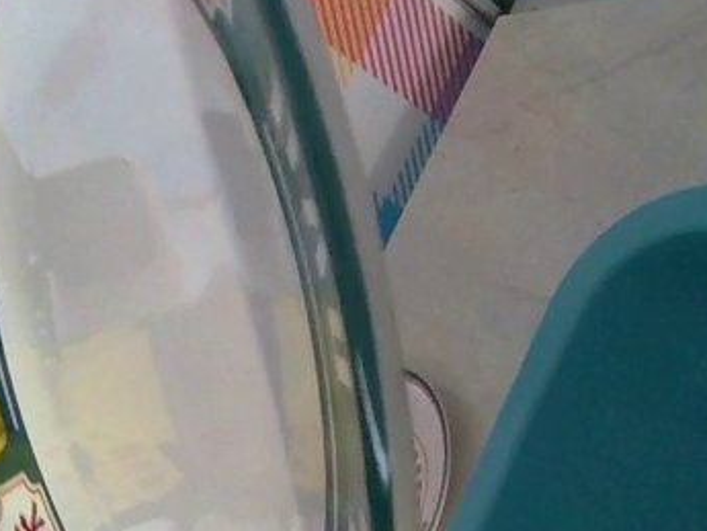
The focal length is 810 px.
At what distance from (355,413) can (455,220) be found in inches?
22.95

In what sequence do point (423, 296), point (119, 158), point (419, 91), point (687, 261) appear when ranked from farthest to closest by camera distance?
point (419, 91) > point (423, 296) > point (687, 261) > point (119, 158)

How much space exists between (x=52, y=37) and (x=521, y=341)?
1.345 feet

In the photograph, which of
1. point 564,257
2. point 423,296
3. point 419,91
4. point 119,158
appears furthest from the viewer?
point 419,91

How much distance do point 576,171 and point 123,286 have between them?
0.439m

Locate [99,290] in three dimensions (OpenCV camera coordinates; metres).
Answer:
(-0.053, 0.005, 0.168)

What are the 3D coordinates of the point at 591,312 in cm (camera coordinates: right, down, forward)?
(6.9, 1.4, 23.4)

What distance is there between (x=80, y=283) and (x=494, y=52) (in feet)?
1.922

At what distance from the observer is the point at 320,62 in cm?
6.2

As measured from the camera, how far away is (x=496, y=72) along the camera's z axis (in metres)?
0.683

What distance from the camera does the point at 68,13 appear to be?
14.2cm

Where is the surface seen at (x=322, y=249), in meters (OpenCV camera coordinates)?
(-0.002, -0.001, 0.063)

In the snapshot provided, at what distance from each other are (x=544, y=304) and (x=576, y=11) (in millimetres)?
252

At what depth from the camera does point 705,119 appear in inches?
18.73

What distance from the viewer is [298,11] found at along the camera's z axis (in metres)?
0.063

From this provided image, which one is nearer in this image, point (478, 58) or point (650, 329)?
point (650, 329)

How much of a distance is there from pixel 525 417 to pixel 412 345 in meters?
0.378

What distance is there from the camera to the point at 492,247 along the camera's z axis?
1.916ft

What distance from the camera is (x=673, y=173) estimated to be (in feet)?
1.567

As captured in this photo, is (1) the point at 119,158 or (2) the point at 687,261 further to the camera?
(2) the point at 687,261

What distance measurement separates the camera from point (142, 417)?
6.47 inches

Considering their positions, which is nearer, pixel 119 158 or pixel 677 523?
pixel 119 158

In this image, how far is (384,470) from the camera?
0.060 meters
